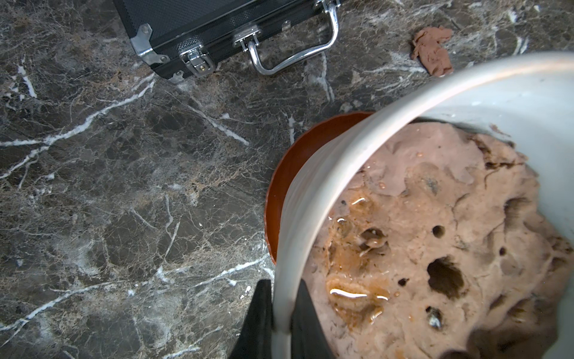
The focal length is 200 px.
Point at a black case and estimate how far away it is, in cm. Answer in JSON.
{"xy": [202, 21], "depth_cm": 17.8}
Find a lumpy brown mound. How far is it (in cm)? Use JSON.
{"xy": [434, 232], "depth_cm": 11.5}
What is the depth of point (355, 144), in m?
0.068
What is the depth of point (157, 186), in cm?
24.1
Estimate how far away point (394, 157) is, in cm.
10.9
